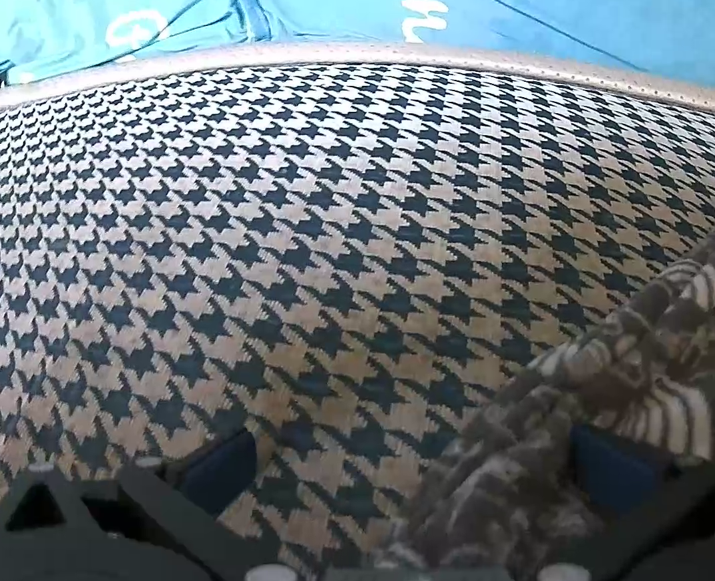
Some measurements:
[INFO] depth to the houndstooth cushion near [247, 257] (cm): 22.7
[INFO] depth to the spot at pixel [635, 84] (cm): 35.3
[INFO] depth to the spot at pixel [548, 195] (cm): 24.6
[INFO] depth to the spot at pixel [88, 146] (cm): 32.4
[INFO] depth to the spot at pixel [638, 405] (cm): 13.5
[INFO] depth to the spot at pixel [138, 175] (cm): 28.5
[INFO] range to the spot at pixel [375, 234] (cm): 23.3
